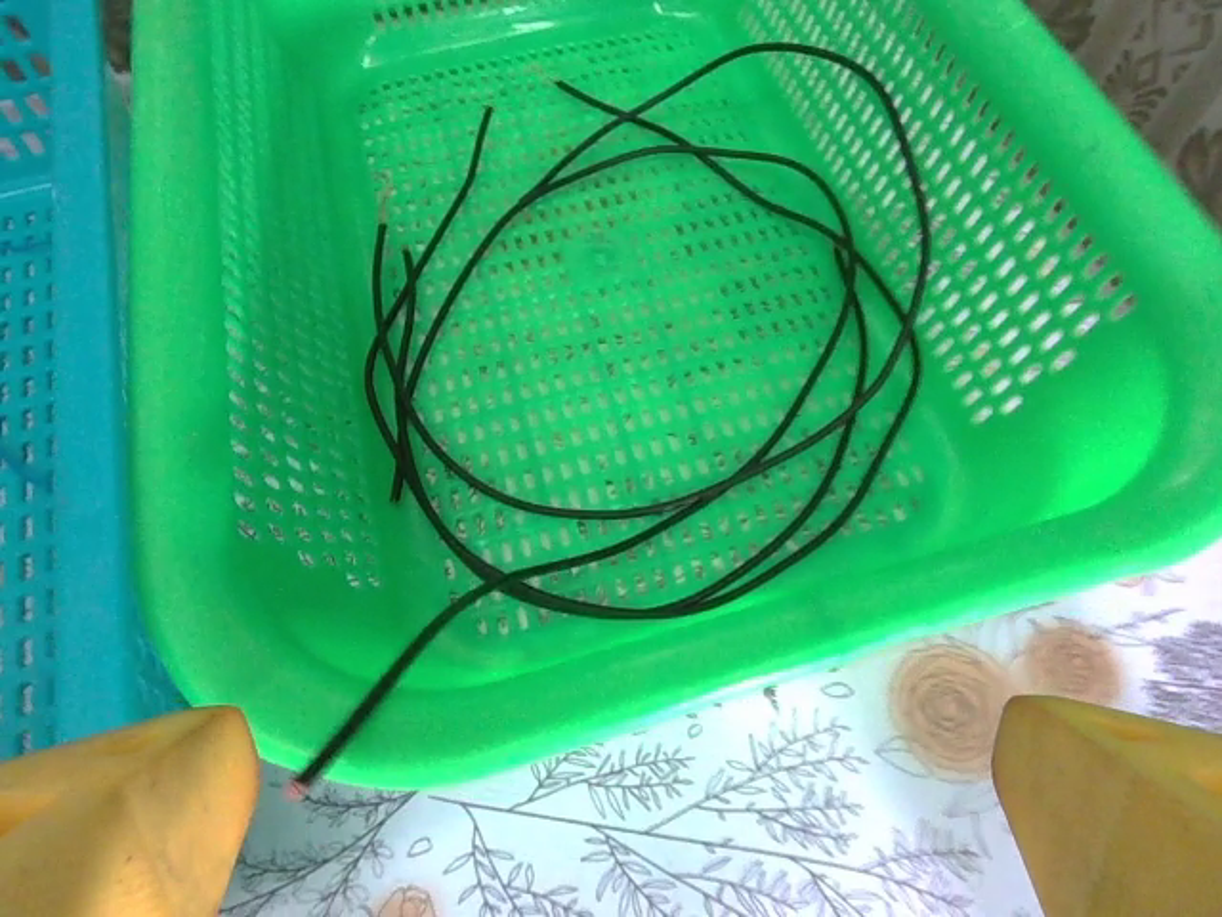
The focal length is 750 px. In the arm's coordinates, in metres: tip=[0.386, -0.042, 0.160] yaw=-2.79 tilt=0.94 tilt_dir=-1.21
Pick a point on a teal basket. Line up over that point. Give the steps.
Teal basket: at (79, 669)
Spot straight below the gripper: (628, 811)
Offset right in the image ≈ -0.098 m
Offset up in the image ≈ 0.019 m
Image right, in the arm's axes = (cos(yaw), sin(yaw)) = (cos(-2.79), sin(-2.79)) = (-0.939, -0.344)
Image up, in the arm's axes = (-sin(yaw), cos(yaw)) = (0.344, -0.939)
Move = offset right * image right + offset up * image up = -0.098 * (-0.939, -0.344) + 0.019 * (0.344, -0.939) = (0.099, 0.016) m
Goal = tip + move = (0.386, -0.042) + (0.099, 0.016) = (0.485, -0.026) m
Distance to move = sqrt(0.099^2 + 0.016^2) = 0.100 m
Lined up before the move (within 0.02 m)? 0.100 >= 0.02, so no
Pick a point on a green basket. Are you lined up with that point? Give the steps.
Green basket: at (634, 335)
Spot straight below the gripper: (628, 811)
Offset right in the image ≈ 0.006 m
Offset up in the image ≈ 0.168 m
Image right, in the arm's axes = (cos(yaw), sin(yaw)) = (cos(-2.79), sin(-2.79)) = (-0.939, -0.344)
Image up, in the arm's axes = (-sin(yaw), cos(yaw)) = (0.344, -0.939)
Move = offset right * image right + offset up * image up = 0.006 * (-0.939, -0.344) + 0.168 * (0.344, -0.939) = (0.052, -0.160) m
Goal = tip + move = (0.386, -0.042) + (0.052, -0.160) = (0.438, -0.202) m
Distance to move = sqrt(0.052^2 + (-0.160)^2) = 0.168 m
Lined up (within 0.02 m)? 0.168 >= 0.02, so no
